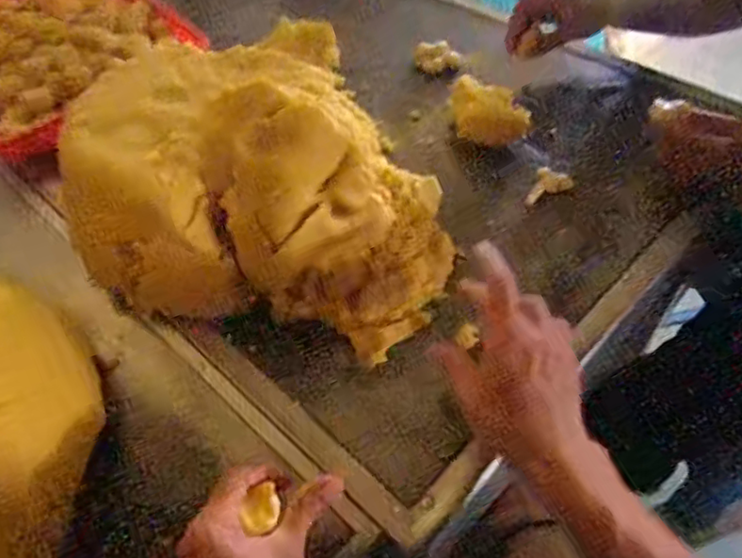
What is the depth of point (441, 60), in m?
0.756
